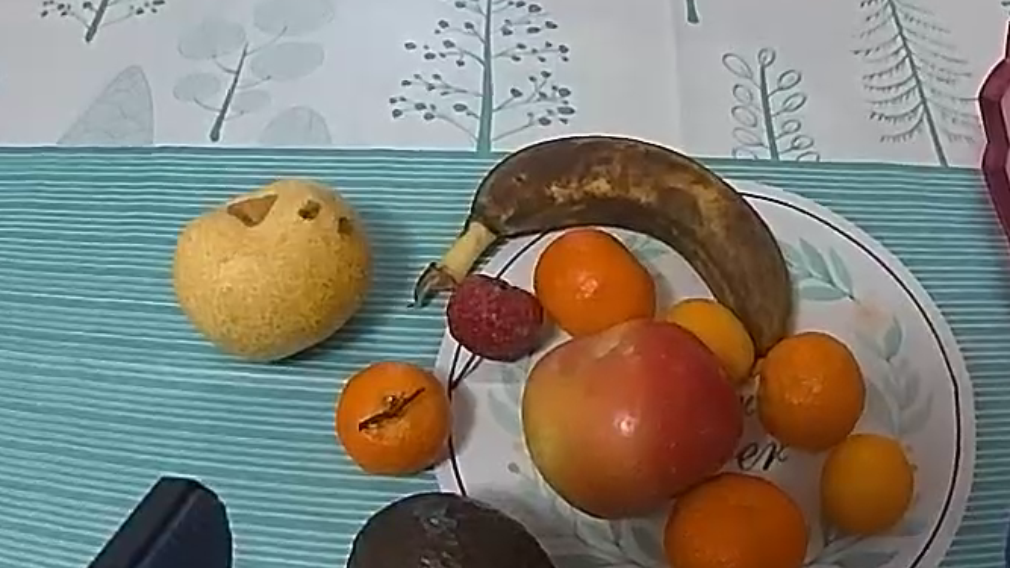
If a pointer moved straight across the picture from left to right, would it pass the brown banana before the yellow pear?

No.

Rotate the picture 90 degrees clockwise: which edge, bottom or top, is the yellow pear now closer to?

Top.

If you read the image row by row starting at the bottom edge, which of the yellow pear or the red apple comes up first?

The red apple.

